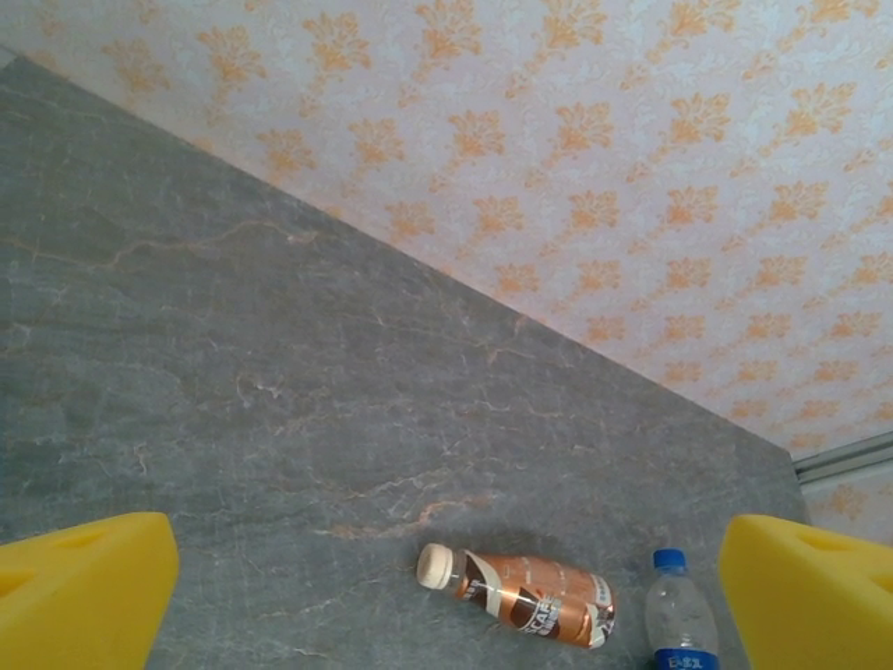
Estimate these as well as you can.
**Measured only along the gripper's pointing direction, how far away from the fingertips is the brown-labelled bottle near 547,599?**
8.9 inches

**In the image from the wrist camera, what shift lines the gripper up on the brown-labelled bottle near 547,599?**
right 3.1 inches and down 11.8 inches

